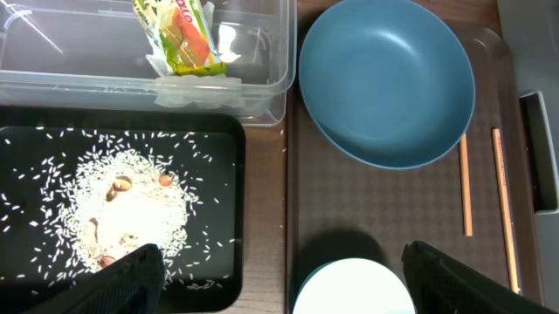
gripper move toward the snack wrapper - Left 9.8 cm, up 7.3 cm, forward 20.9 cm.
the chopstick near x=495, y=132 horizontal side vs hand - Right.
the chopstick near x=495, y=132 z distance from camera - 35.9 cm.
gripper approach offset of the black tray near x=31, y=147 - 19.5 cm.
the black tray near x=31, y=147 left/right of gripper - Left.
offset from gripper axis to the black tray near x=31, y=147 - Left 26.0 cm, down 4.8 cm.
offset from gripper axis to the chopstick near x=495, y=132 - Right 27.3 cm, down 5.7 cm.
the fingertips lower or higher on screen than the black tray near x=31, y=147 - Lower.
